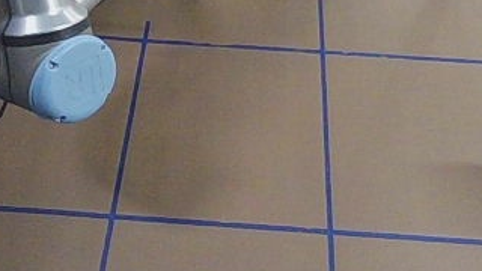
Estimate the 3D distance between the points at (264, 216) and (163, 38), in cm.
46.0
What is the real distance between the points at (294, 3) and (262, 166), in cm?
42.2
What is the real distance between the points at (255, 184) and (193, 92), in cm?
23.6
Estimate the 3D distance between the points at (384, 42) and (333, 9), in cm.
14.2
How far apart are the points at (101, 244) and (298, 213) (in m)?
0.361
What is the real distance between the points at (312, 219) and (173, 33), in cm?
50.7
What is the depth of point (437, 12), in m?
1.304
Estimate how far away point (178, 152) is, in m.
1.093
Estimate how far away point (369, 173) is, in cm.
106.7
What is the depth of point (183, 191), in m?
1.051
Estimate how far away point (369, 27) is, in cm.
127.6
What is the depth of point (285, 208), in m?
1.030
